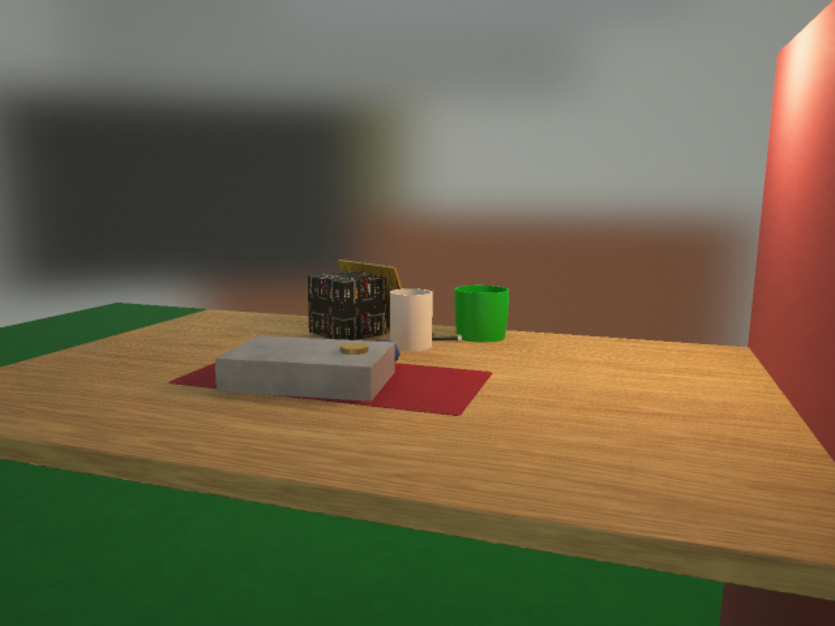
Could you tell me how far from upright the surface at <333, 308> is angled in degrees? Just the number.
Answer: 0
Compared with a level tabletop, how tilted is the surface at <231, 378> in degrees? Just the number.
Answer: 90
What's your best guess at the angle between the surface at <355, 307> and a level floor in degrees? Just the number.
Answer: 90
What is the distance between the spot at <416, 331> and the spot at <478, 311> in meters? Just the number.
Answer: 0.128
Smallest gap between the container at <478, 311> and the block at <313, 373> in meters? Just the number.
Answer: 0.241
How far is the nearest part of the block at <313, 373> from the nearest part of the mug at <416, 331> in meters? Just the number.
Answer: 0.136
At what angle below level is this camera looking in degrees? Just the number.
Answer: 11
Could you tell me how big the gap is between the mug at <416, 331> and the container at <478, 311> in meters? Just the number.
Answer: 0.064
